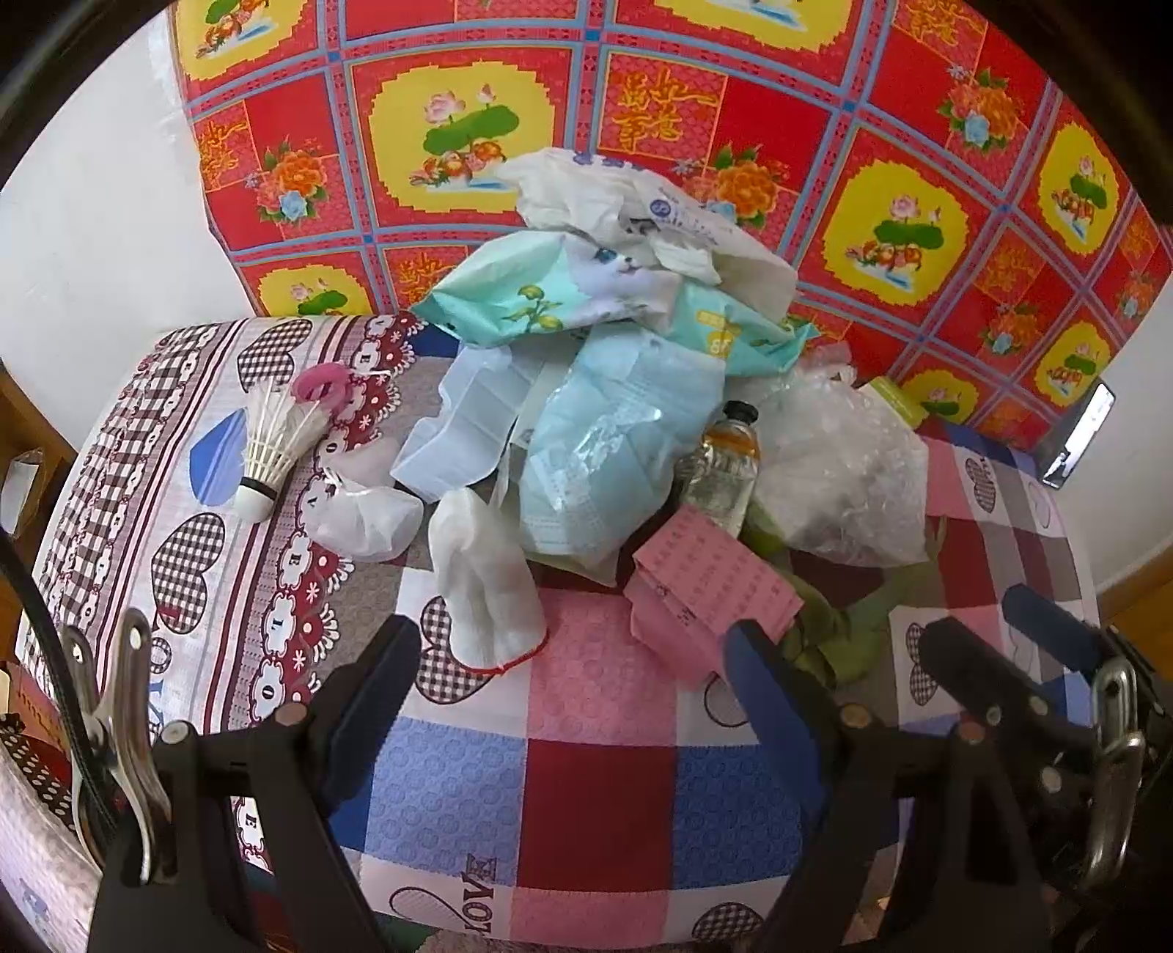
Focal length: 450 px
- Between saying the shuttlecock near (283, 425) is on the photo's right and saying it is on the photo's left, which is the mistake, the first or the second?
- the first
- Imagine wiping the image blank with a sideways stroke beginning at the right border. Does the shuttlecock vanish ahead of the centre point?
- no
